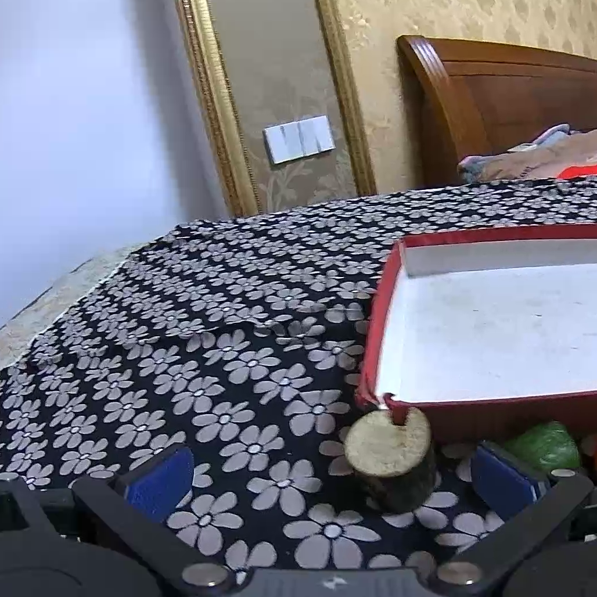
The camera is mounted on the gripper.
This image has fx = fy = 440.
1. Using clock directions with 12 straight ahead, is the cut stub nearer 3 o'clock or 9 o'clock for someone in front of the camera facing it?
9 o'clock
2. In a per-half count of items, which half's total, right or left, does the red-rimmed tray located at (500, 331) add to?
right
